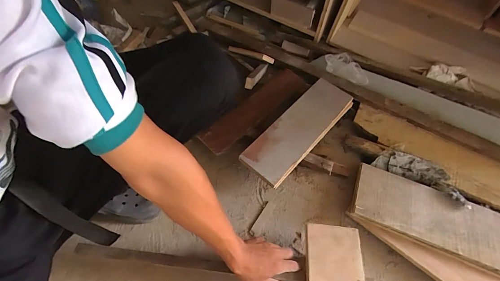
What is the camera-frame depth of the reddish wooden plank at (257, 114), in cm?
75.2
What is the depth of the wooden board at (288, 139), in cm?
69.8
